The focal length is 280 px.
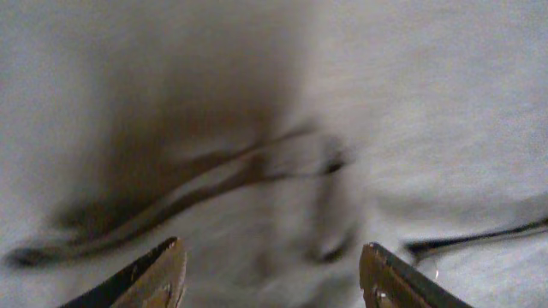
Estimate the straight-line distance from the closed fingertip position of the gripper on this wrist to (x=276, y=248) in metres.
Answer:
0.058

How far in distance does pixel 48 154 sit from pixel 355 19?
156 millimetres

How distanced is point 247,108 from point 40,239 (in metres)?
0.127

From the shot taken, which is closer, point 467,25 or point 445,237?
point 467,25

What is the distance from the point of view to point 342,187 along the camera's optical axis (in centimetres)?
14.3

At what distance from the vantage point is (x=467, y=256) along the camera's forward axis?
0.158 m

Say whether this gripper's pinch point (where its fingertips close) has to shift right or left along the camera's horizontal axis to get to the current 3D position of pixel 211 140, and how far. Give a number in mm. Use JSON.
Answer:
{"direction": "left", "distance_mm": 30}

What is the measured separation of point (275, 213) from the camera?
0.145 metres

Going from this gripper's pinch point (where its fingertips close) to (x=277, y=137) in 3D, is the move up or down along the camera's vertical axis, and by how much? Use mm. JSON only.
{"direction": "up", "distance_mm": 42}

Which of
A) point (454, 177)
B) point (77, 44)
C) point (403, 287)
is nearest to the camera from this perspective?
point (403, 287)

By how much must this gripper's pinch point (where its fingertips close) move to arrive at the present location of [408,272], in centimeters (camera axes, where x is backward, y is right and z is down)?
(2.5, 3.5, -0.4)

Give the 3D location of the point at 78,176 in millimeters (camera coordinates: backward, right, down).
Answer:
(-135, -96, 11)

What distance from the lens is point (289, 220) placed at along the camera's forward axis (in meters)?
0.146

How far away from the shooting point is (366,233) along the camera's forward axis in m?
0.151

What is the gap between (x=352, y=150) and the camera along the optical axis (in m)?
0.138

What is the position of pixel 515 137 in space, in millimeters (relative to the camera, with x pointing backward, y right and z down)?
(-141, 123, -9)

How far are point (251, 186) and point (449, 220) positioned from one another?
11.0 centimetres

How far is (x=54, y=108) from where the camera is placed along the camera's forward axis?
0.413 feet

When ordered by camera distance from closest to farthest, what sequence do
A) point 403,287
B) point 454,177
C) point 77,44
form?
point 403,287, point 77,44, point 454,177

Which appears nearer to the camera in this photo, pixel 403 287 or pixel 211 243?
pixel 403 287

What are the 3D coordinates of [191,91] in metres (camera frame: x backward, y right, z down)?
(-0.127, -0.038, -0.029)

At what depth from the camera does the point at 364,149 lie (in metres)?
0.138

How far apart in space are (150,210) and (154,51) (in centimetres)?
7.7

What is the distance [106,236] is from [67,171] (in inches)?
1.50

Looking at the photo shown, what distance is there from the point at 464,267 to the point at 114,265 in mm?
197

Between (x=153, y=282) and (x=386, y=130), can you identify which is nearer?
(x=153, y=282)

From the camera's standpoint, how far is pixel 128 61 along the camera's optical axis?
12.2 centimetres
